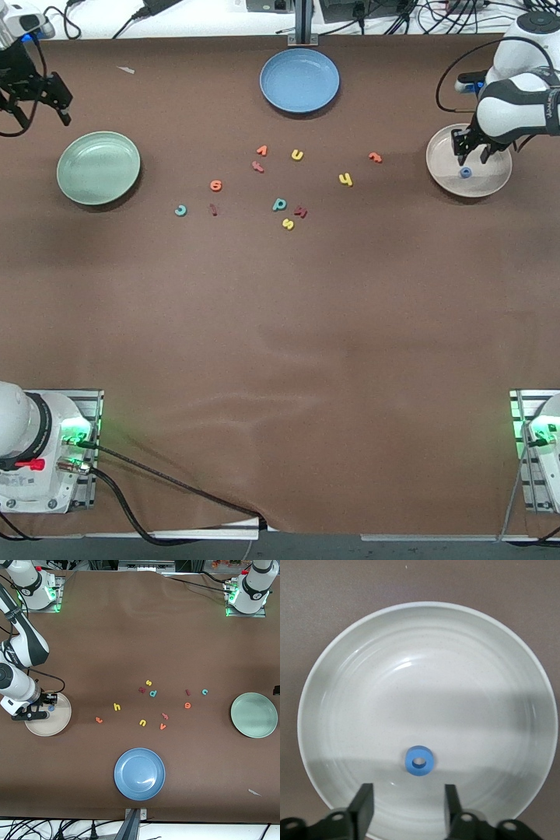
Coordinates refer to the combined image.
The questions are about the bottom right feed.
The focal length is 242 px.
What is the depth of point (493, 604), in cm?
18.8
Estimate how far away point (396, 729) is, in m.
0.20
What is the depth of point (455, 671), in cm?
19.5
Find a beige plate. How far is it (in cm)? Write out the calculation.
Pixel: (474, 672)
Endpoints: (306, 772), (545, 673)
Span in pixels = sqrt((545 - 306)^2 + (772 - 673)^2) = 259 px
True span: about 19.6 cm
Distance = focal length * true span / span in pixels = 242 * 19.6 / 259 = 18.3 cm
